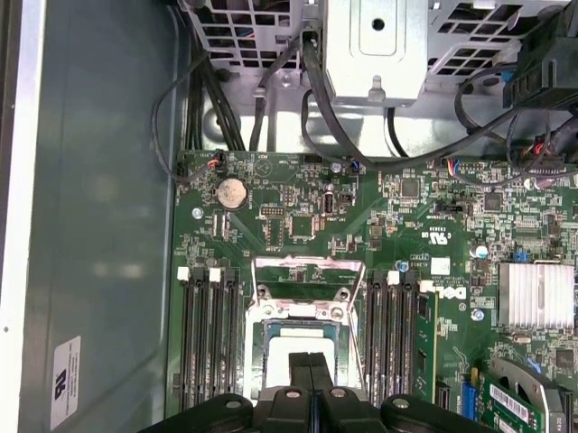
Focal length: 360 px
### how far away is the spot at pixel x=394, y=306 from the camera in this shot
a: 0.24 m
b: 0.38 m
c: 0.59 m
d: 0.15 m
a

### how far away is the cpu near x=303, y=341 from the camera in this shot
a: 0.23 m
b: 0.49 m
a

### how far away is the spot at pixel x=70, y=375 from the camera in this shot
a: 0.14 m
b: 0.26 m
a

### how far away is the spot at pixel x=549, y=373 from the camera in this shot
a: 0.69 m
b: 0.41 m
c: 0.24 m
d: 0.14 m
c

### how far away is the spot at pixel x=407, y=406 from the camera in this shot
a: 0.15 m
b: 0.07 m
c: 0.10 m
c

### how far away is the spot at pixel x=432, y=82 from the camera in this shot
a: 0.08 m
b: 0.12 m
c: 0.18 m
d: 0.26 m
d

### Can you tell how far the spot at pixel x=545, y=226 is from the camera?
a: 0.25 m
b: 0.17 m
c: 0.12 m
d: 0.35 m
a

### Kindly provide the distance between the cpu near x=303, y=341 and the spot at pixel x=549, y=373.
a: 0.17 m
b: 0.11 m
a

